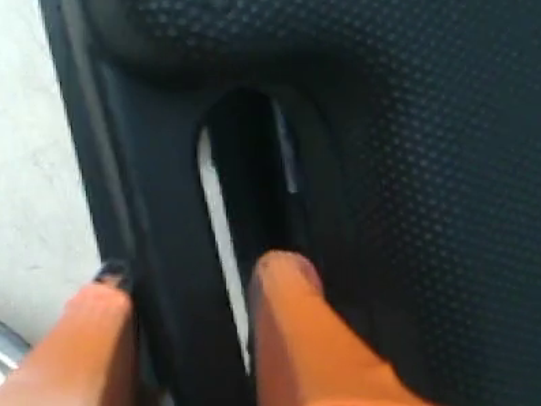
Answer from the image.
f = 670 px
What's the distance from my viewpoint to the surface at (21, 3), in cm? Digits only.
19.4
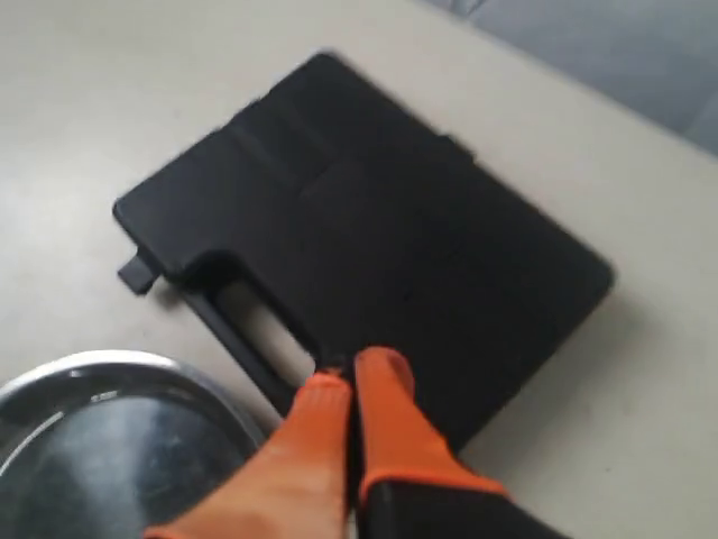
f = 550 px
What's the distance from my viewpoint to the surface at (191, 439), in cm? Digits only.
36.4
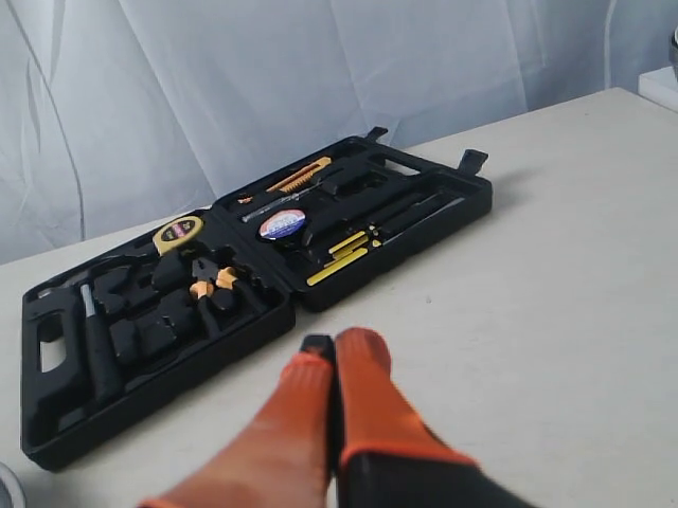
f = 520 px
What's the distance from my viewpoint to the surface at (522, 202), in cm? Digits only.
49.2
